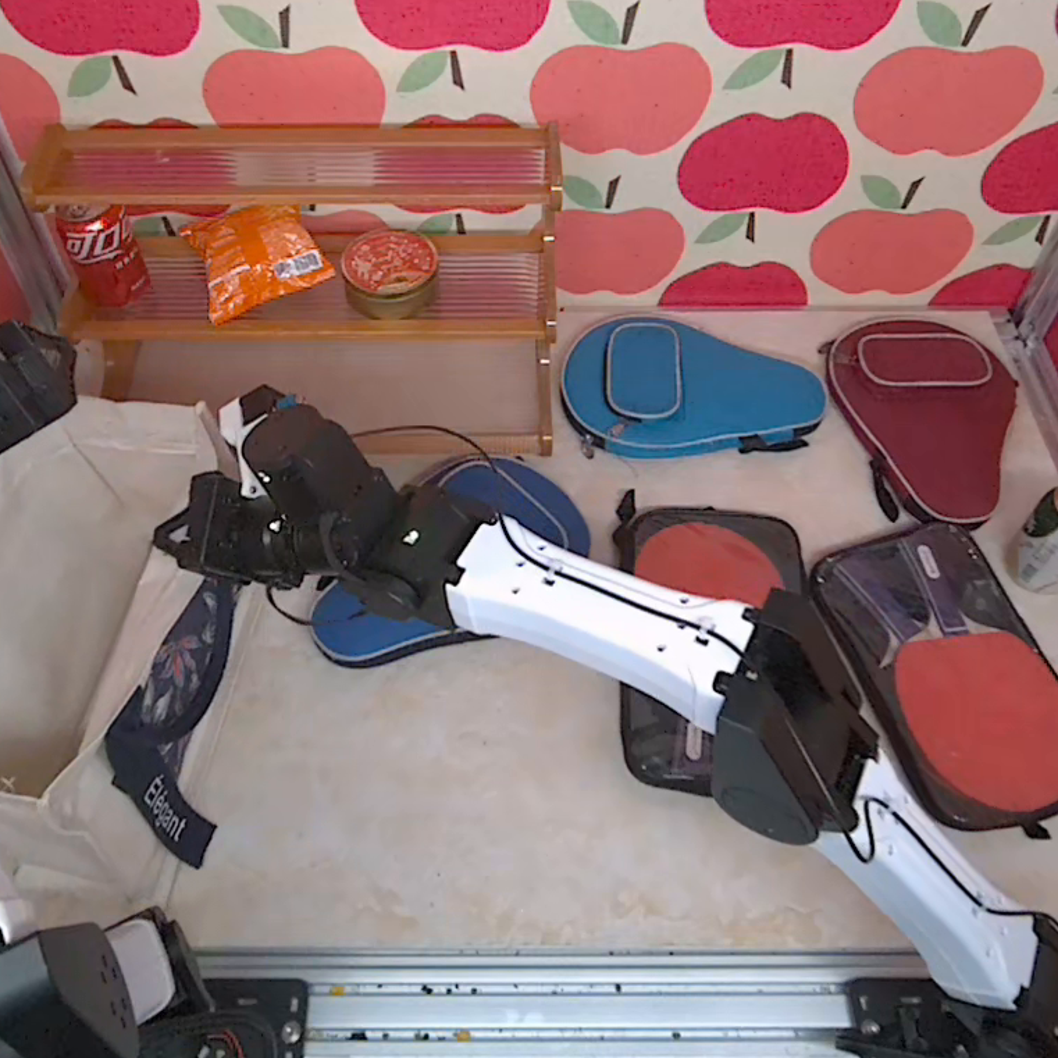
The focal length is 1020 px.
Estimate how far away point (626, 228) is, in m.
1.185
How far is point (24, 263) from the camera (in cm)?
117.3
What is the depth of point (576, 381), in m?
1.138
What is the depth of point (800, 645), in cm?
55.4
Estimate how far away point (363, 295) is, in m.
0.993
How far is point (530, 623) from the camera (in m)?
0.606
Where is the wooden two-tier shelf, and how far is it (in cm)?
(442, 234), 119.6 cm
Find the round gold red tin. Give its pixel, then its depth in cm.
(387, 275), 100.3 cm
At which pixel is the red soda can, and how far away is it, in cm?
(100, 245), 95.7 cm
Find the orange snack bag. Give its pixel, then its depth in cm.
(255, 256), 100.6 cm
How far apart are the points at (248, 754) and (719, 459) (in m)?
0.560
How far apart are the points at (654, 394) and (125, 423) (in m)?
0.546
